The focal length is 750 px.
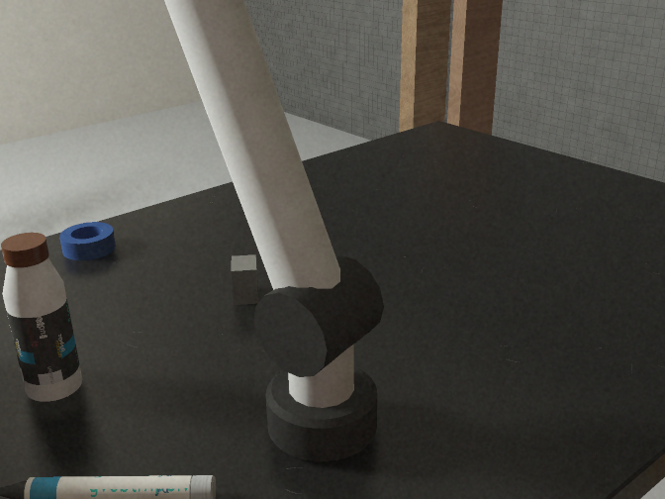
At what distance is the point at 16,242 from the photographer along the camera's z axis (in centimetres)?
51.7

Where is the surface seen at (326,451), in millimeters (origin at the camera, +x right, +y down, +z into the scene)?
(-4, 130, 485)

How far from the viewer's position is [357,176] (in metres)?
0.965

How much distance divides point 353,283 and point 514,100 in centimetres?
251.5

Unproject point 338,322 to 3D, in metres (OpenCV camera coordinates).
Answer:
(0.004, 0.044, 0.453)

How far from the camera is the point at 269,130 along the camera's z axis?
1.447ft

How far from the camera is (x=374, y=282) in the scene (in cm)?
48.5

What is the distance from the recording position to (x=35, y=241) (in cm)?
51.8

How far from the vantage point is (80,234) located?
791 millimetres

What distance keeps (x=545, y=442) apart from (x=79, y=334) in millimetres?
384

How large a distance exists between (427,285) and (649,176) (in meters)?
2.059

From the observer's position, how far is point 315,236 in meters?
0.457

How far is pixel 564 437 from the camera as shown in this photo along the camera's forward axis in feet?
1.689

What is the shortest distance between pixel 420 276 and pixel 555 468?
26.7cm

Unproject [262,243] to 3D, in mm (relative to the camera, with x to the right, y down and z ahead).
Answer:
(-43, -4, 459)

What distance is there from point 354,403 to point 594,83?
2.337 metres

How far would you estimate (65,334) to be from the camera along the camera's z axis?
54.3 cm

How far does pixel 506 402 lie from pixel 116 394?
0.943 feet
